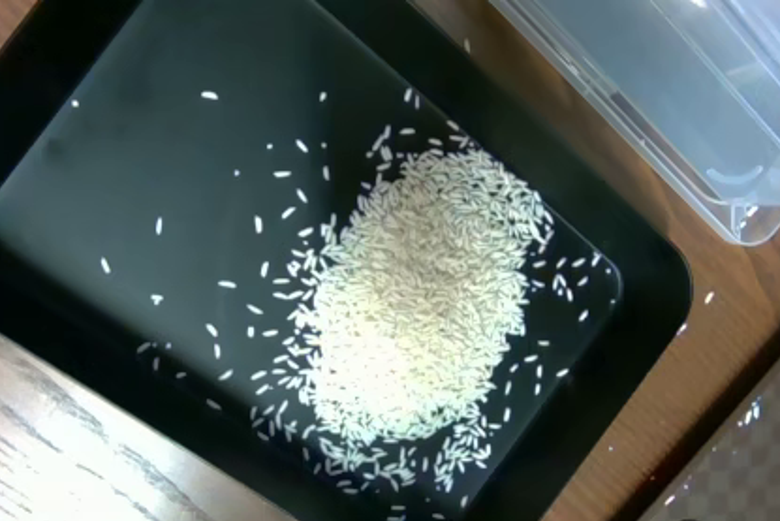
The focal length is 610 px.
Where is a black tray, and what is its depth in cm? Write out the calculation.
Location: (83, 147)
Endpoints: (9, 46), (609, 422)
Size in pixels = sqrt((609 - 9)^2 + (422 - 46)^2) = 708 px
Real size: about 27.5 cm
Distance = focal length * real size / size in pixels = 610 * 27.5 / 708 = 23.7 cm
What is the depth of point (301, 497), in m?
0.28
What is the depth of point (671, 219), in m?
0.31
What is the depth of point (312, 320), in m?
0.27
